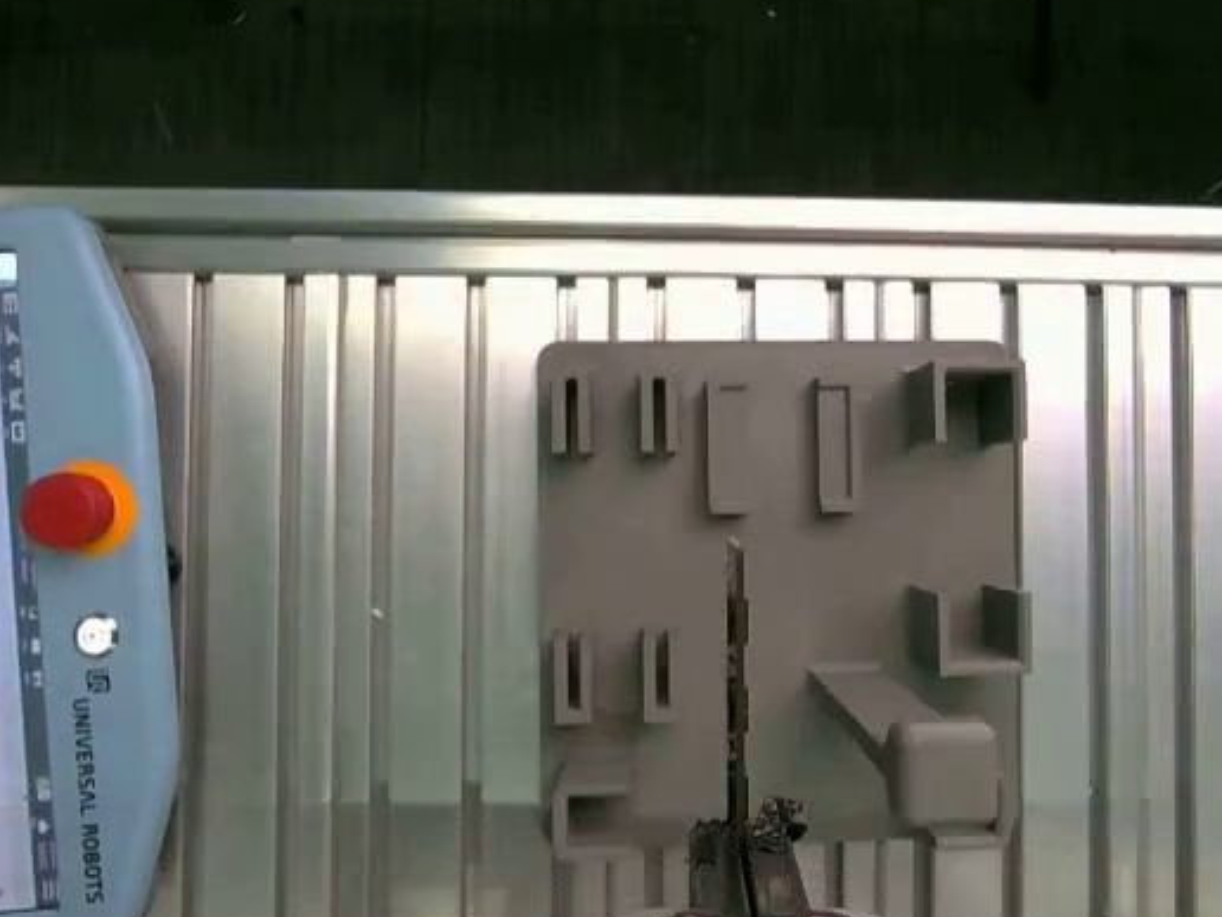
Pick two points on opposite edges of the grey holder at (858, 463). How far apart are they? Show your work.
Actual size ≈ 19.8 cm
Edge pixels: (543, 600), (1024, 594)
Size in the image = √((1024 − 543)² + (600 − 594)²) = 481 px
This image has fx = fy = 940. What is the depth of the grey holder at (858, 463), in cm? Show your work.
Distance = focal length × actual size ÷ size in the image = 940 × 19.8 ÷ 481 = 38.7 cm
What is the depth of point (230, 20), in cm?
120.3
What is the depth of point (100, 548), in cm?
36.3
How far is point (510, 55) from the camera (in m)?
1.215
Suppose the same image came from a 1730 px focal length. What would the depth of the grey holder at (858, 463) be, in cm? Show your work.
Distance = focal length × actual size ÷ size in the image = 1730 × 19.8 ÷ 481 = 71.2 cm
